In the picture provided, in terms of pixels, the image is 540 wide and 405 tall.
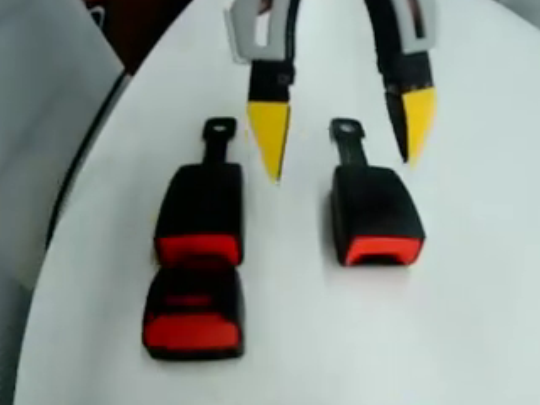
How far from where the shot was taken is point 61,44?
0.280 m

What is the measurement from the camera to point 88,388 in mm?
155

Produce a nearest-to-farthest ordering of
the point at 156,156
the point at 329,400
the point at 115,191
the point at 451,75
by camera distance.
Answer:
the point at 329,400, the point at 115,191, the point at 156,156, the point at 451,75

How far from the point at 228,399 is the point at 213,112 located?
0.815 ft

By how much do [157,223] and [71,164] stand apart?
0.487 feet

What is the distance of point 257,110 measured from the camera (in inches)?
7.07

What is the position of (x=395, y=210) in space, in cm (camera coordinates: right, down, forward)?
(7.4, 0.3, 20.3)

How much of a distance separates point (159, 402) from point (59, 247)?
13.2cm

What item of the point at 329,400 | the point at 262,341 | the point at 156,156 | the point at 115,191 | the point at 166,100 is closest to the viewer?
the point at 329,400

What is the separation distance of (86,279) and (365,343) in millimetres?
173

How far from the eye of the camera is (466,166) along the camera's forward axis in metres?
0.289

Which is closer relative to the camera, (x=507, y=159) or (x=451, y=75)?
(x=507, y=159)

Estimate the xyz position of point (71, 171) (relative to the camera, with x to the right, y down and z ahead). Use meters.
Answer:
(-0.167, -0.034, 0.270)

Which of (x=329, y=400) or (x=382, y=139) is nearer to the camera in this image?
(x=329, y=400)

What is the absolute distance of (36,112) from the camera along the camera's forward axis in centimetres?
24.9

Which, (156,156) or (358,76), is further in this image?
(358,76)

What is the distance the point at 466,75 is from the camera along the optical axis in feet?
1.455

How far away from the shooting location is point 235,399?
15.6cm

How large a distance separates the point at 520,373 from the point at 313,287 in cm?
14.3

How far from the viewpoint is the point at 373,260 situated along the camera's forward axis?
0.204m

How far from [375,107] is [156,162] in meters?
0.215

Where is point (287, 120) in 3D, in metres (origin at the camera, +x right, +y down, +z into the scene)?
(0.008, -0.043, 0.184)

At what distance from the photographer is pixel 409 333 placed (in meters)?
0.180
